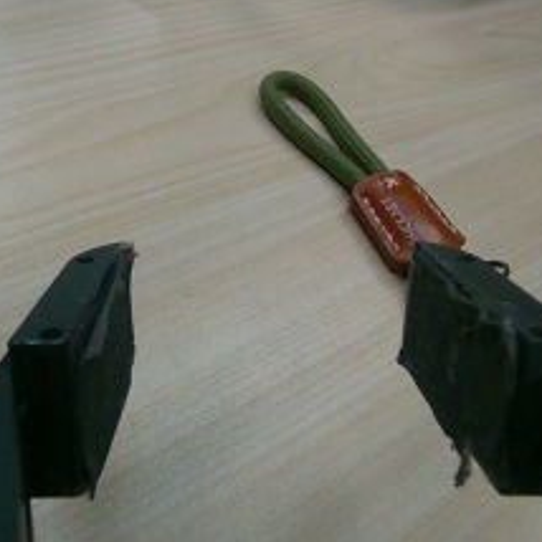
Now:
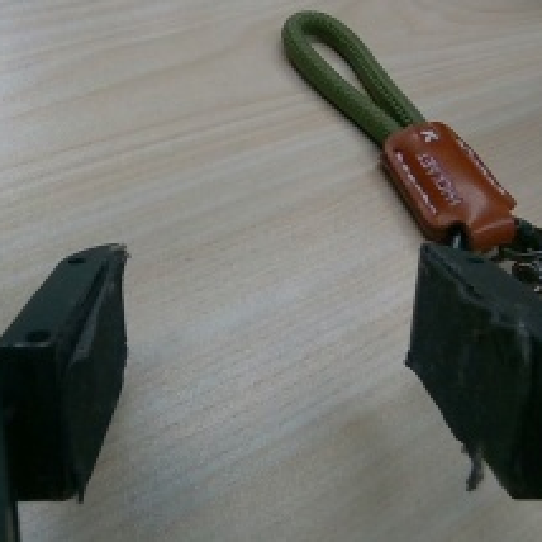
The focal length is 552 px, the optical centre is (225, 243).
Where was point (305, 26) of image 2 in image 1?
[279, 84]
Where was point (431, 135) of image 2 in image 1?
[393, 182]
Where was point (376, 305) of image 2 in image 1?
[351, 330]
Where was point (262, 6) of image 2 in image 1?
[239, 64]
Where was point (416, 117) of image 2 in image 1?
[379, 166]
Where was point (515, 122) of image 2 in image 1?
[463, 168]
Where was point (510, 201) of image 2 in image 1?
[460, 238]
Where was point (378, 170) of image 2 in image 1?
[348, 212]
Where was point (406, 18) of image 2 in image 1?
[366, 75]
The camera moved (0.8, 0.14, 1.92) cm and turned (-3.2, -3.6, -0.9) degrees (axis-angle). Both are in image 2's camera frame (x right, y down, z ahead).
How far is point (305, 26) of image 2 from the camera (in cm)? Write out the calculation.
In image 1: (279, 84)
Lens distortion: small
Without the rotation = (279, 84) rotated by (3.2, 3.6, 0.9) degrees = (318, 50)
Disparity in y = 50 - 26 = 24 px
Pixels from centre = 50 - 243 = -193 px
Depth = (focal length * move down - pixels from centre * move ahead) / disparity = (552 * 0.14 - (-193) * 1.92) / 24 = (77.28 - (-370.56)) / 24 = 447.84 / 24 = 18.7 cm
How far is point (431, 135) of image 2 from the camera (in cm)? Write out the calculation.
In image 1: (393, 182)
Lens distortion: small
Without the rotation = (393, 182) rotated by (3.2, 3.6, 0.9) degrees = (434, 152)
Disparity in y = 152 - 135 = 17 px
Pixels from centre = 152 - 243 = -91 px
Depth = (focal length * move down - pixels from centre * move ahead) / disparity = (552 * 0.14 - (-91) * 1.92) / 17 = (77.28 - (-174.72)) / 17 = 252 / 17 = 14.8 cm
